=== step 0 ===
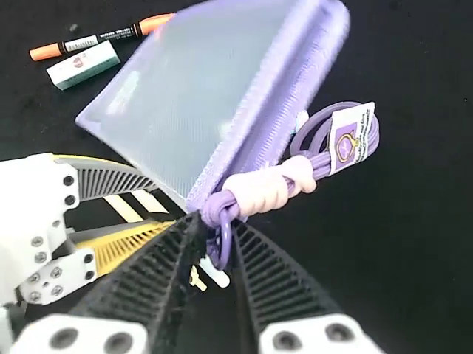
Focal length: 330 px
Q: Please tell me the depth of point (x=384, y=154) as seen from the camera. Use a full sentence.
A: From the lens, point (x=384, y=154) is about 32.0 cm away.
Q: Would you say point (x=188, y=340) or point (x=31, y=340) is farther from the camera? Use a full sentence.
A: Looking at point (x=188, y=340) and point (x=31, y=340), the one further back is point (x=188, y=340).
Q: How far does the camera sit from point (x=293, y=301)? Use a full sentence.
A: From where the picture was taken, point (x=293, y=301) is about 8.7 cm away.
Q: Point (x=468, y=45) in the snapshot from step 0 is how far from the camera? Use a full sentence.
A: The depth of point (x=468, y=45) in the snapshot from step 0 is 33.2 cm.
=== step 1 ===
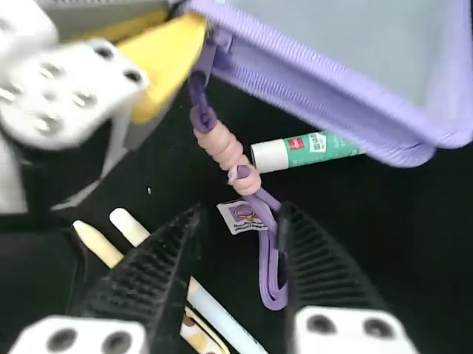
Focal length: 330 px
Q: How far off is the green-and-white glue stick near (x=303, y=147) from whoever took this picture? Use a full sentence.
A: The image puts the green-and-white glue stick near (x=303, y=147) at a depth of 22.1 cm.
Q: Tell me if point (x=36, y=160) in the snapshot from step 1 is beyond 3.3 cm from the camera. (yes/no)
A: Yes
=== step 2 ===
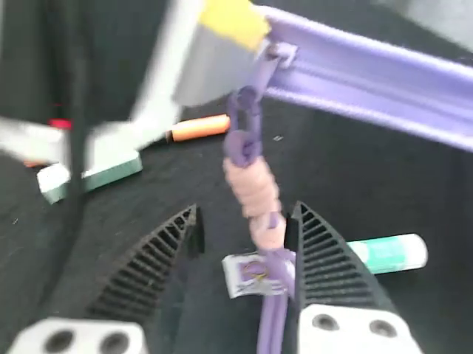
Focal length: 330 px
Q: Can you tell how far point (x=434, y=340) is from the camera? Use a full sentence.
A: Point (x=434, y=340) sits 18.5 cm from the camera.
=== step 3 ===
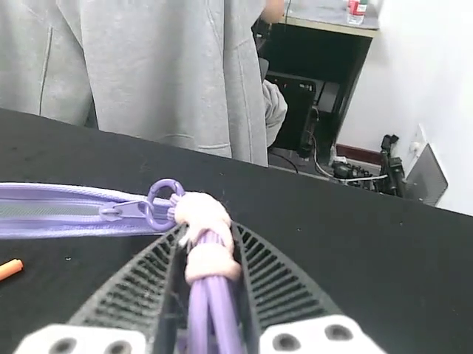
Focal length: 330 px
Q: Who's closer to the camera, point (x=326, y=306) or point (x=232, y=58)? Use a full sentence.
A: Checking point (x=326, y=306) against point (x=232, y=58), the one with less depth is point (x=326, y=306).
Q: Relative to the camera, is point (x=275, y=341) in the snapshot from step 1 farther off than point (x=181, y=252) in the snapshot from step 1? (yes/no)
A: Yes
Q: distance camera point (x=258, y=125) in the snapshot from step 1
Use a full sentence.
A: The camera sees point (x=258, y=125) in the snapshot from step 1 at a depth of 23.8 cm.
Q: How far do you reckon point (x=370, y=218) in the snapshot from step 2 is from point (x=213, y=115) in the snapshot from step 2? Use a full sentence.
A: Point (x=370, y=218) in the snapshot from step 2 and point (x=213, y=115) in the snapshot from step 2 are 13.7 cm apart.
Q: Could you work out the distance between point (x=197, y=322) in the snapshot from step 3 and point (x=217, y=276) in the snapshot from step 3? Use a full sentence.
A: The vector from point (x=197, y=322) in the snapshot from step 3 to point (x=217, y=276) in the snapshot from step 3 has a length of 1.5 cm.
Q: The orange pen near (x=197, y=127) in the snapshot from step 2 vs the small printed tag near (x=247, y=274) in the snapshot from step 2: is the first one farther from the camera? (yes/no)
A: Yes
